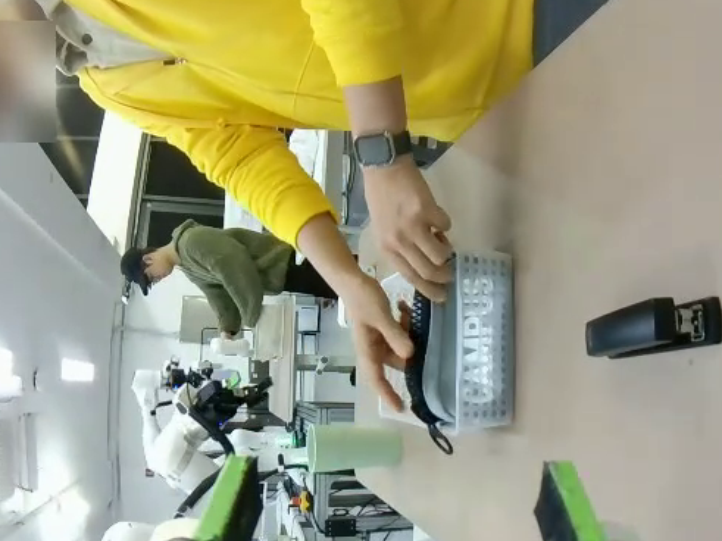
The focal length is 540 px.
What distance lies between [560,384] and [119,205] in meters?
4.142

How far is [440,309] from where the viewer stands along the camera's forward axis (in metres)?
0.526

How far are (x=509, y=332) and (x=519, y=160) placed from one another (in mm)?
177

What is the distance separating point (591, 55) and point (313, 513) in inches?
67.49

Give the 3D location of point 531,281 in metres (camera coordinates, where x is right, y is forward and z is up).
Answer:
(0.165, 0.501, -0.009)

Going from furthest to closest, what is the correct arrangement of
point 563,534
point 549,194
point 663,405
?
1. point 549,194
2. point 663,405
3. point 563,534

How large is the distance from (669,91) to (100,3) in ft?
1.816

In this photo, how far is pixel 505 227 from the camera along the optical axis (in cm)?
55.7

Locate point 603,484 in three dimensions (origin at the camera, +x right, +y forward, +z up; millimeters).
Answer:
(199, 382, -171)

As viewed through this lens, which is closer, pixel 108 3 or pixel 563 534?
pixel 563 534

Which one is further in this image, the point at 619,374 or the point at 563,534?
the point at 619,374

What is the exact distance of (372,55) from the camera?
46.8 centimetres

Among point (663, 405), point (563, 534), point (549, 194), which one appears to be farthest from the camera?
point (549, 194)

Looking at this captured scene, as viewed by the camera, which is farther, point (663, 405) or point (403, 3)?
point (403, 3)

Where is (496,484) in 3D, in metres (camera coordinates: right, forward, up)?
(0.145, 0.527, -0.226)

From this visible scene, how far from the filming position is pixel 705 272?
311mm

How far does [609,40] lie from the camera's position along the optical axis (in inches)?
15.77

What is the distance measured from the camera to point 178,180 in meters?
4.071

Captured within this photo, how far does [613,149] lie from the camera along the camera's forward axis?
0.399 metres

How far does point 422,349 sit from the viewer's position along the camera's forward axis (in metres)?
0.520

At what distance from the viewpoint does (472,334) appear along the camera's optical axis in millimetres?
506

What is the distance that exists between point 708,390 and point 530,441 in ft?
0.699

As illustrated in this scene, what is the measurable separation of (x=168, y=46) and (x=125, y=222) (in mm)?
3808
